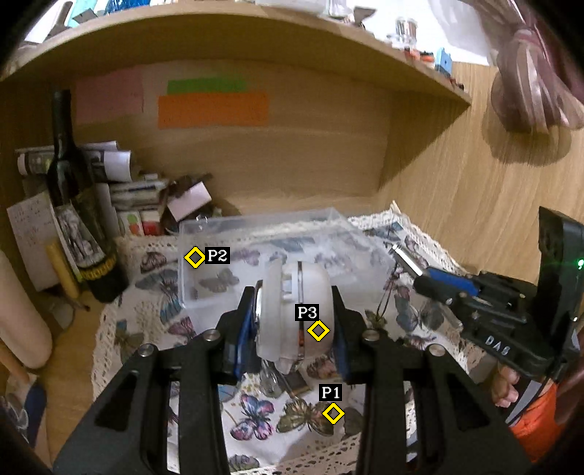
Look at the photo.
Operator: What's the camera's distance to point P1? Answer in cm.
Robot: 16.9 centimeters.
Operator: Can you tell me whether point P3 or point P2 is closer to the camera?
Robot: Point P3.
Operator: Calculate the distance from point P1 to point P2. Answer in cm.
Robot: 30.0 centimeters.
